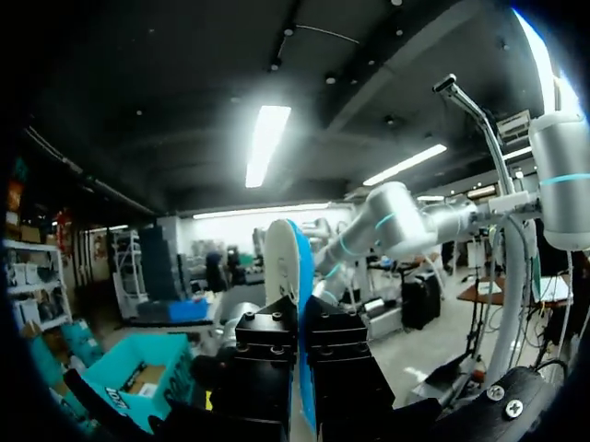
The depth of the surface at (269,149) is 79 in.
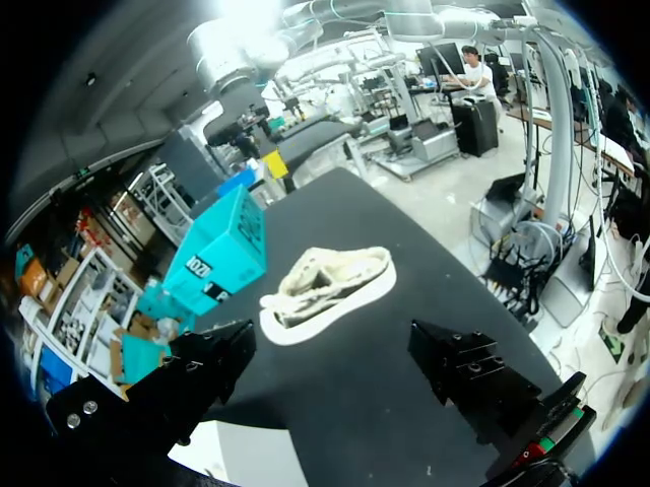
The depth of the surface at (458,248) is 42 in.
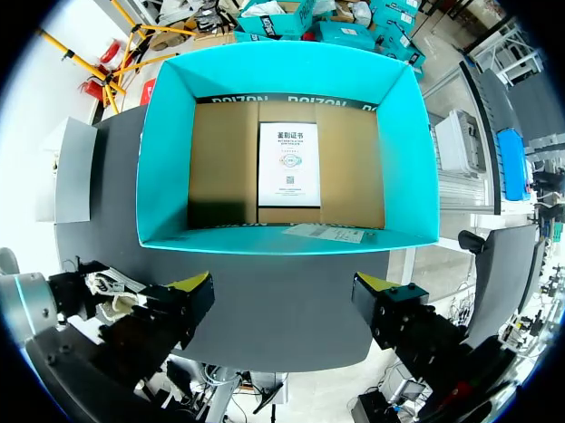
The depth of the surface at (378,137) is 13 in.
